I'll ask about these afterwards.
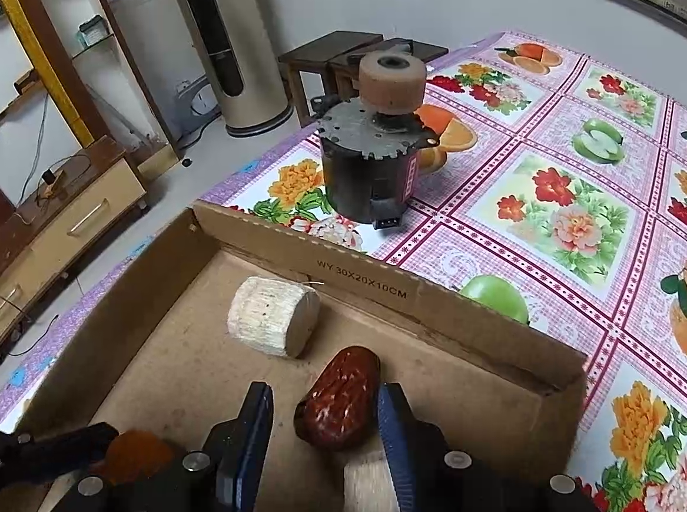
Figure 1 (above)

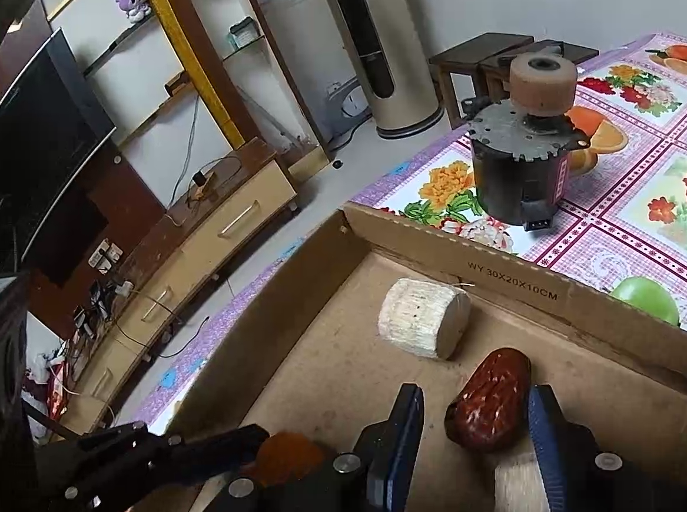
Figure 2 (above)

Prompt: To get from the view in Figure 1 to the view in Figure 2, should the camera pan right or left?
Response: Left.

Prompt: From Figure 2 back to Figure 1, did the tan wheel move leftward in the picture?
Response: Yes.

